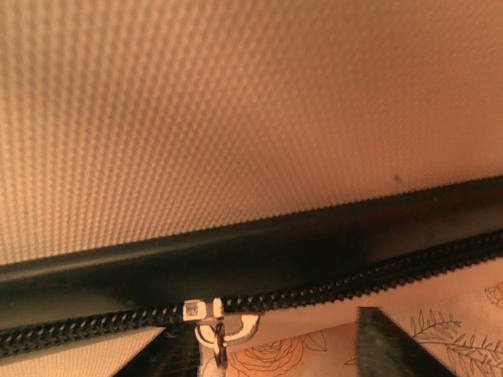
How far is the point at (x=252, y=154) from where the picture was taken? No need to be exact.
7 centimeters
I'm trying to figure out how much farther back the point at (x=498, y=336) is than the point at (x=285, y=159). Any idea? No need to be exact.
9 centimeters
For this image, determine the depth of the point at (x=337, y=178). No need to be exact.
8 centimeters
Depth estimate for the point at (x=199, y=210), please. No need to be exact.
8 centimeters
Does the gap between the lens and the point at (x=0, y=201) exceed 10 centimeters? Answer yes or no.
no
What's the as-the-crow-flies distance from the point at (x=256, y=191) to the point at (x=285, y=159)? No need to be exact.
1 centimeter
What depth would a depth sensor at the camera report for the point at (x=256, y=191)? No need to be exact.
8 centimeters
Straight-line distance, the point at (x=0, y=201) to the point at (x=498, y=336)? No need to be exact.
19 centimeters
